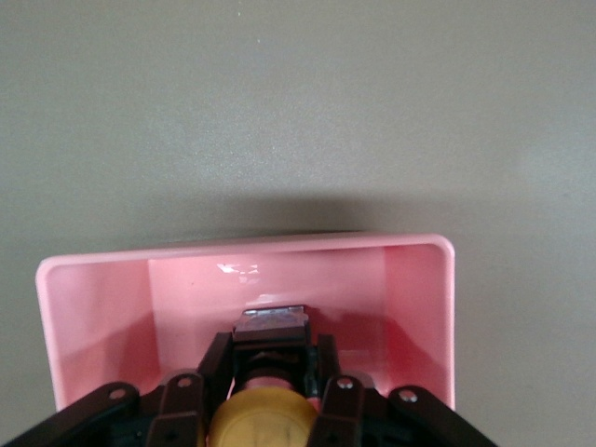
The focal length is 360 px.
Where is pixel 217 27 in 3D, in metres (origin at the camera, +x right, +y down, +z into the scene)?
(-0.042, -0.101, 0.183)

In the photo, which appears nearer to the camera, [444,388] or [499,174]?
[444,388]

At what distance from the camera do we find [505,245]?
0.641ft

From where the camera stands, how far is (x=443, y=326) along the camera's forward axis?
0.453ft

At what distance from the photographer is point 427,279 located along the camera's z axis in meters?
0.147

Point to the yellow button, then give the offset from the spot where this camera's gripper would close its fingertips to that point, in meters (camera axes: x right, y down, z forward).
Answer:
(263, 424), offset (-0.001, 0.002, -0.053)

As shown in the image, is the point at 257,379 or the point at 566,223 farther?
the point at 566,223

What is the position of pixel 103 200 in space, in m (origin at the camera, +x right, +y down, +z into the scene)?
(-0.105, -0.013, 0.191)

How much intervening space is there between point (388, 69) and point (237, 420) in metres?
0.172

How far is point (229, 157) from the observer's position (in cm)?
18.9

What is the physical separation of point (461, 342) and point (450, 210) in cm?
7.5

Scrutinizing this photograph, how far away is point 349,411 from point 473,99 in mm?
165

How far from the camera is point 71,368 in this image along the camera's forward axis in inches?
5.15

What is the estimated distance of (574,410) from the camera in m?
0.205

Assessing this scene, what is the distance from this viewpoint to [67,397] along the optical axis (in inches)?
5.05

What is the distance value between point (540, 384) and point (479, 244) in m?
0.090

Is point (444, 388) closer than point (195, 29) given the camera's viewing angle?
Yes

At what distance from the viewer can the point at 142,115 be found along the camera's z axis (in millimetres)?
187

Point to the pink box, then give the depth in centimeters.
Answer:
(419, 308), 15.7 centimeters
